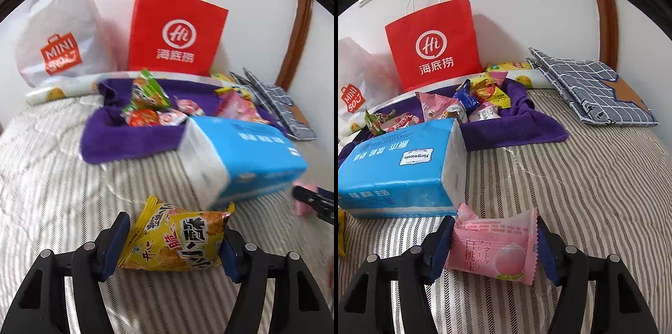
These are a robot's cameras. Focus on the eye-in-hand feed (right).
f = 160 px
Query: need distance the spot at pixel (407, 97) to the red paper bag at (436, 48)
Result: about 144 mm
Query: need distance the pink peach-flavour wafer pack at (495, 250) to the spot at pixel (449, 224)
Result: about 35 mm
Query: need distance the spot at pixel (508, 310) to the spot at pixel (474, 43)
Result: about 462 mm
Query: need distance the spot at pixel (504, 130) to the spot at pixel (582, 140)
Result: about 112 mm
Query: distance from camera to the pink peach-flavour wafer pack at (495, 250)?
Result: about 90 mm
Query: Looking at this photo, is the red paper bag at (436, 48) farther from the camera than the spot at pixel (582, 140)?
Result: yes
